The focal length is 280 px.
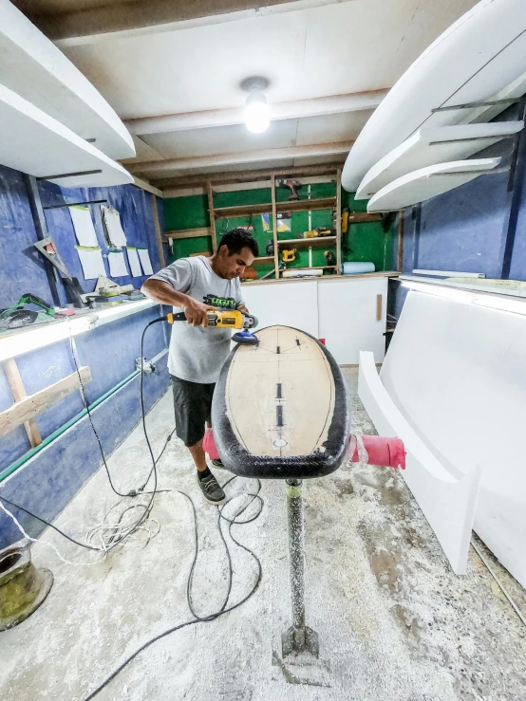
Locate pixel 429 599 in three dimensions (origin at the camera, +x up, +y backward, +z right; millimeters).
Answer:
(-1051, -1176, 701)

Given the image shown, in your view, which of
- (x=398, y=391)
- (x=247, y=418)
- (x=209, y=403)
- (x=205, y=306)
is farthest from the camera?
(x=398, y=391)

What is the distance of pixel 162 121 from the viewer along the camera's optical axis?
7.61ft

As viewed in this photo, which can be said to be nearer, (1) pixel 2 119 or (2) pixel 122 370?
(1) pixel 2 119

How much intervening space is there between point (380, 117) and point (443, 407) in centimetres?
200

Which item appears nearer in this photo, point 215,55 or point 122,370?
point 215,55

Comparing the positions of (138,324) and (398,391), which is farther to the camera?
(138,324)

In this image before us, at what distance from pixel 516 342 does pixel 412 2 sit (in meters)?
1.80

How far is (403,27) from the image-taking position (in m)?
1.57

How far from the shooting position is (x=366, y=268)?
146 inches

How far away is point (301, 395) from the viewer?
1.17m

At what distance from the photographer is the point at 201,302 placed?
1.65 m

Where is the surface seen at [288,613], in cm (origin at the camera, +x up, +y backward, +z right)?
(-110, -117, 11)

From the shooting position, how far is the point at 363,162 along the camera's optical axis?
260cm

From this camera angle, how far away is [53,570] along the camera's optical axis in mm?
1413

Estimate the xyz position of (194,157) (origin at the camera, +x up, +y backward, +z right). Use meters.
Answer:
(2.19, -3.18, -0.78)

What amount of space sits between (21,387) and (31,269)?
0.78 metres

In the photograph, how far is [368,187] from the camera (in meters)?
2.71

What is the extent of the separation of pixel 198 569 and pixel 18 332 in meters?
1.42

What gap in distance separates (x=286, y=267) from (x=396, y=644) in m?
3.82

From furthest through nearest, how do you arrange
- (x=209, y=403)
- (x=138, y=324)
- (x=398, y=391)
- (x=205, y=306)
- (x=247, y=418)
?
1. (x=138, y=324)
2. (x=398, y=391)
3. (x=209, y=403)
4. (x=205, y=306)
5. (x=247, y=418)

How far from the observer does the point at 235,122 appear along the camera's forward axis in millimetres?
2326

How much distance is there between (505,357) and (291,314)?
2.43 meters
